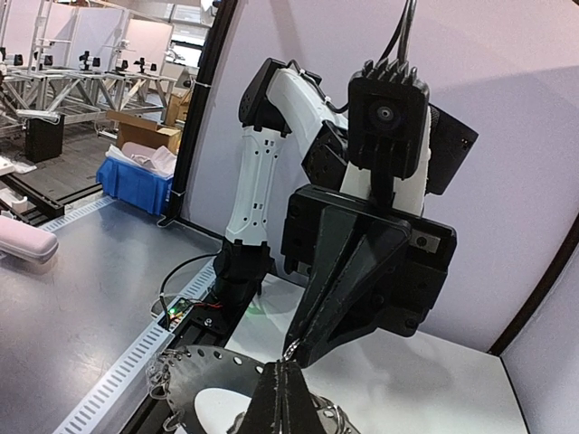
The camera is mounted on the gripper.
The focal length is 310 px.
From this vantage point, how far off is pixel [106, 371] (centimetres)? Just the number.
36.2
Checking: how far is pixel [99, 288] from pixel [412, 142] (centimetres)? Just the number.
56.4
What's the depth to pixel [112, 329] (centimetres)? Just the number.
43.2
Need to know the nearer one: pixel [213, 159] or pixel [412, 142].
pixel [412, 142]
